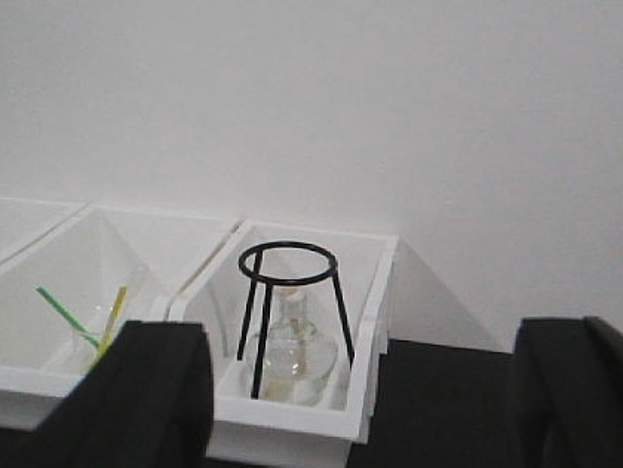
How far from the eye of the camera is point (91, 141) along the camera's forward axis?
0.752 m

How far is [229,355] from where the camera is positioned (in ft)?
2.273

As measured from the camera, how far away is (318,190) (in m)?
0.721

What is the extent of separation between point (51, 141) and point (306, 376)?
14.14 inches

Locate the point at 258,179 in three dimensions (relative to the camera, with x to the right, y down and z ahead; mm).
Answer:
(-51, -54, 729)

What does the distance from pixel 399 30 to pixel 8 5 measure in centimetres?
37.6

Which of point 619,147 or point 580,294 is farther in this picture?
point 580,294

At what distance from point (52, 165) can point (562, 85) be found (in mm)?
507

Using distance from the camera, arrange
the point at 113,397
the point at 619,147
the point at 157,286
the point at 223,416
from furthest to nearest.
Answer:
the point at 157,286 > the point at 619,147 > the point at 223,416 > the point at 113,397

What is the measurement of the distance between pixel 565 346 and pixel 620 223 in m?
0.619

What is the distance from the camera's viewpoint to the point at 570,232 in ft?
2.243

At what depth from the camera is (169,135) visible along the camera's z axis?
0.732m

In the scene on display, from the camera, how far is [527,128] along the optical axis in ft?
2.156

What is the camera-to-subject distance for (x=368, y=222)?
2.368ft

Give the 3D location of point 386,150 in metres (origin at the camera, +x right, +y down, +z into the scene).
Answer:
(0.071, -0.078, 0.692)

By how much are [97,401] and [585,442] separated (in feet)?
0.187

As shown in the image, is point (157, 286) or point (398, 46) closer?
point (398, 46)

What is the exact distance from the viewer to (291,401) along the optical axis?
2.036ft

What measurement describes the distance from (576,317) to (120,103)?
491 mm

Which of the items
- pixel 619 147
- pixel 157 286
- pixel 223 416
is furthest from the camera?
pixel 157 286

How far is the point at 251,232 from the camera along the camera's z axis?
2.376ft

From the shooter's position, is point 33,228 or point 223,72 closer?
point 223,72

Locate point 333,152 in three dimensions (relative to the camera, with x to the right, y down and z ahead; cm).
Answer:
(2.1, -7.8, 70.3)
